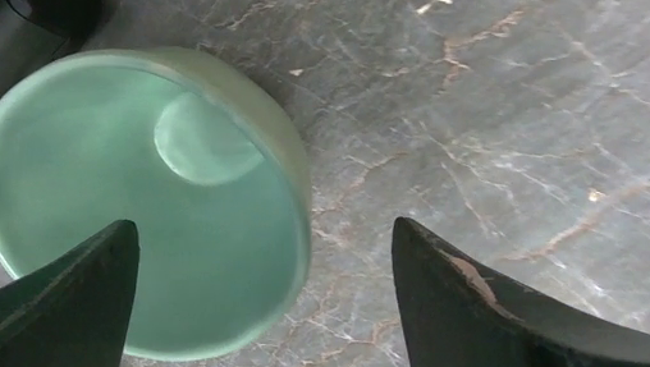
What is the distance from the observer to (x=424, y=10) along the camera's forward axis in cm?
15.2

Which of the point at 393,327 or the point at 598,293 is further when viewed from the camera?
the point at 393,327

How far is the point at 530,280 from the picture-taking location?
7.55 inches

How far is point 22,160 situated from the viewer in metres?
0.142

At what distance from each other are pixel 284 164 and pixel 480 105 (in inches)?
2.88

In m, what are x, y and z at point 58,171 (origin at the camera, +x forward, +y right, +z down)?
(0.156, -0.079, -0.003)

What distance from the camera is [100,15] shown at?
0.169 m

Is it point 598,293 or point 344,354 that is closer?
point 598,293

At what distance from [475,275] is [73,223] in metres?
0.121

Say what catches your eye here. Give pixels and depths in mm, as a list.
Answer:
- cup (141,196): 184 mm

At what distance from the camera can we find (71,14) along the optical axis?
157 millimetres

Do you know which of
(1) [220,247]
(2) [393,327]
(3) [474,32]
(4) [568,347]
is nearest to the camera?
(4) [568,347]

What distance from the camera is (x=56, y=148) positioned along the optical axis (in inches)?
5.94

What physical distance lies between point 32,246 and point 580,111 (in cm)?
16.0

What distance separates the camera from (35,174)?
0.488 ft

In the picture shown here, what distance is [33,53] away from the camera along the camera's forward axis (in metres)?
0.160

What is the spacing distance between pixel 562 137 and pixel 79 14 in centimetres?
14.6

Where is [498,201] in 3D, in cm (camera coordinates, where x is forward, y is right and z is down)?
(17.8, 5.3, 0.5)
